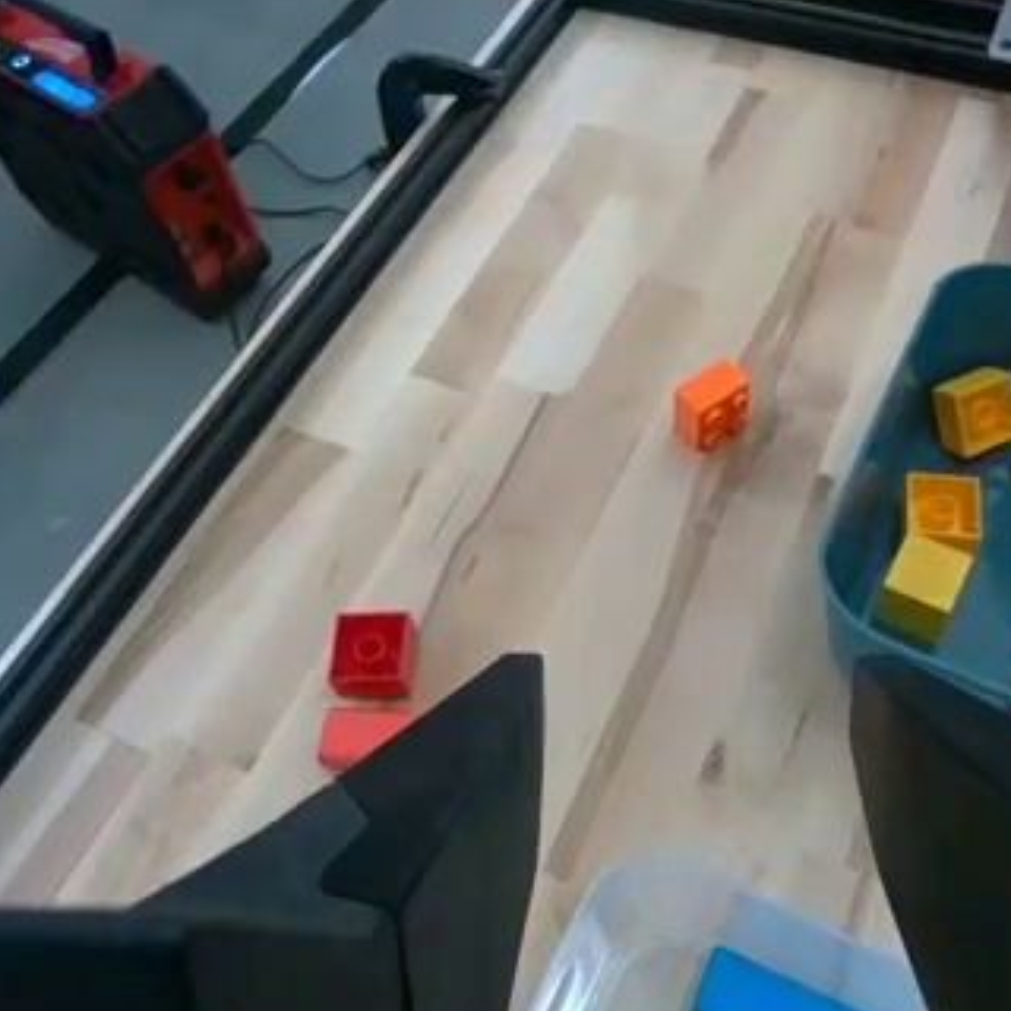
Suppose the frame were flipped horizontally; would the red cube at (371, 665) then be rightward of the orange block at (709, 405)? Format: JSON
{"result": "yes"}
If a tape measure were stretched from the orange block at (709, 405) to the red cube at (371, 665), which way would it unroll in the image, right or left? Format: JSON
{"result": "left"}
